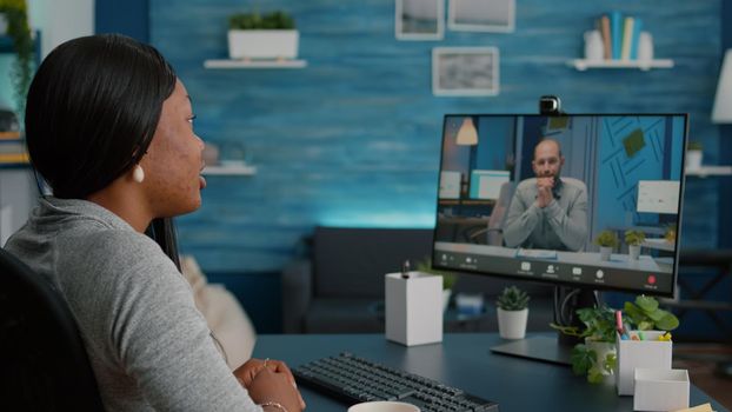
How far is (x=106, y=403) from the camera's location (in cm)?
126

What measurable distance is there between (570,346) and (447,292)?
1.89 metres

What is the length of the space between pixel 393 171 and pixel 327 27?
872mm

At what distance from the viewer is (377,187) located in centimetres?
539

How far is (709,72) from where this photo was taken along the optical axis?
5.34 meters

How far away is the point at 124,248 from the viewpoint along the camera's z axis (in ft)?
3.89

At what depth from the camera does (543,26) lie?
5.29m

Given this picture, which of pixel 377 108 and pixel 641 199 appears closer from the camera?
pixel 641 199

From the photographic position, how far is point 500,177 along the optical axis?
210cm

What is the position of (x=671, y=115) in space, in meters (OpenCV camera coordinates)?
(0.59, -0.17, 1.87)

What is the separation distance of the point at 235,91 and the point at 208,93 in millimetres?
149

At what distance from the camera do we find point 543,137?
6.70 ft

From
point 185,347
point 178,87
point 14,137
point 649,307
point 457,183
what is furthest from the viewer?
point 14,137

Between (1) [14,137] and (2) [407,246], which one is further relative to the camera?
(2) [407,246]

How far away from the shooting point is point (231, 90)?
5332 millimetres

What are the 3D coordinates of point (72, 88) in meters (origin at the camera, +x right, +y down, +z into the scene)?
(-0.38, -0.15, 1.23)

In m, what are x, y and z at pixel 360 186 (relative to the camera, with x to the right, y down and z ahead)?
(-0.03, -0.11, 5.40)

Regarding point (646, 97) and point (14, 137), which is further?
point (646, 97)

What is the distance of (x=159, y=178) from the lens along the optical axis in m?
1.37

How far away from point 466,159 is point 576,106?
3.34 metres

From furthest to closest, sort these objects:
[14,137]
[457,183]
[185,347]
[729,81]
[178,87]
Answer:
[729,81], [14,137], [457,183], [178,87], [185,347]

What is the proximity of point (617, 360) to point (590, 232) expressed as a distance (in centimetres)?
34

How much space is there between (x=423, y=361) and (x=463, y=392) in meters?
0.36
